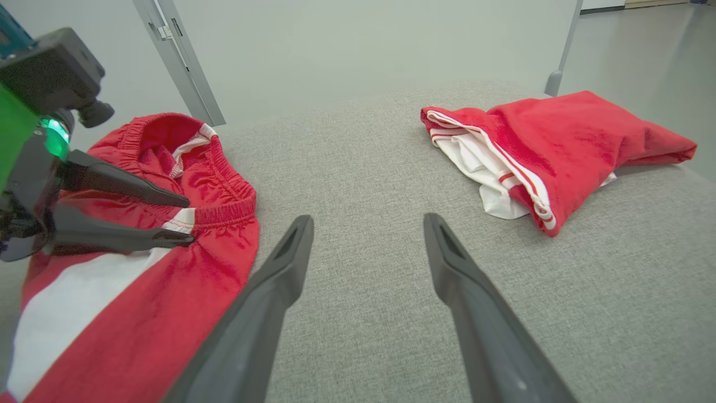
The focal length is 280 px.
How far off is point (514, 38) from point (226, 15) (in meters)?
0.71

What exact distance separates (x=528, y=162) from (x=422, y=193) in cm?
8.5

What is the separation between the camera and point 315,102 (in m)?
0.73

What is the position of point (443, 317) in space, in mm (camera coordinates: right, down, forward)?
(51, 69, 164)

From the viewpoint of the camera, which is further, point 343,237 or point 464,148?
point 464,148

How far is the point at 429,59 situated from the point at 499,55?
0.646ft

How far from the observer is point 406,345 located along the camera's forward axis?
0.512 feet

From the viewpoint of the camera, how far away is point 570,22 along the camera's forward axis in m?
0.71

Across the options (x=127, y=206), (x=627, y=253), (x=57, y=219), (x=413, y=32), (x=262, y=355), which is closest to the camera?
(x=262, y=355)

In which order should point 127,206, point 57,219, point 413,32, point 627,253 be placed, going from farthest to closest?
point 413,32 → point 127,206 → point 627,253 → point 57,219

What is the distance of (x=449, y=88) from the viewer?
1.434 ft

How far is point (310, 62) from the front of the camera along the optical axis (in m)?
0.67

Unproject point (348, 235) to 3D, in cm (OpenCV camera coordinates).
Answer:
(-0.7, 2.7, 21.3)

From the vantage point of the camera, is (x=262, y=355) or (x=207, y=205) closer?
(x=262, y=355)

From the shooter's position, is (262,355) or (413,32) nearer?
(262,355)

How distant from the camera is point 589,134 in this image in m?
0.22

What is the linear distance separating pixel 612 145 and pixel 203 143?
0.38 m

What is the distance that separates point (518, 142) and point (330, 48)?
0.57 meters

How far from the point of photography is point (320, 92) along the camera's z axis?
0.72 meters

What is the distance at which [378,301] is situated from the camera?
175mm

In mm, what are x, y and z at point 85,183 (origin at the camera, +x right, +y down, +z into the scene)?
(-199, -12, 195)

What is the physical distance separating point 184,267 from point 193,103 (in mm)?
644

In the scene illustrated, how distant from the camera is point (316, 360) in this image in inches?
6.11
